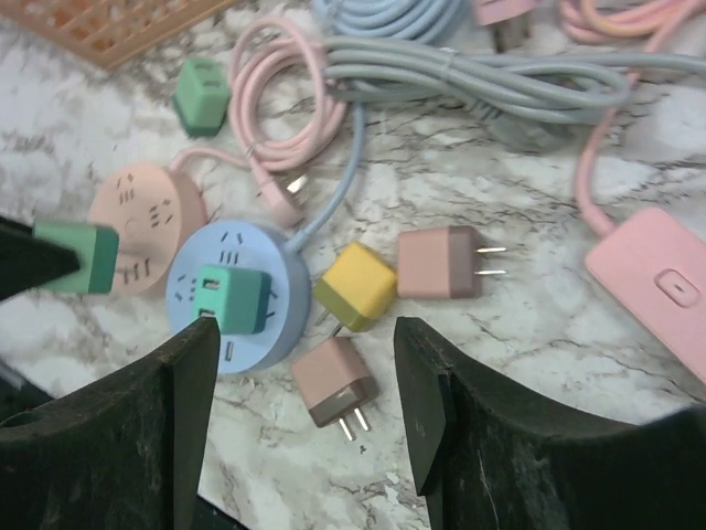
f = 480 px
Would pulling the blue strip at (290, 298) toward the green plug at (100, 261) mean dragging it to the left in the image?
Yes.
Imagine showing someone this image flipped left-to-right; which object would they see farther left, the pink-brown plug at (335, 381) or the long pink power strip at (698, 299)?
The long pink power strip.
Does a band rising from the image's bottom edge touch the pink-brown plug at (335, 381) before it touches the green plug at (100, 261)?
Yes.
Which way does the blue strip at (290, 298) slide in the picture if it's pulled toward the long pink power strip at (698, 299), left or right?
Right.
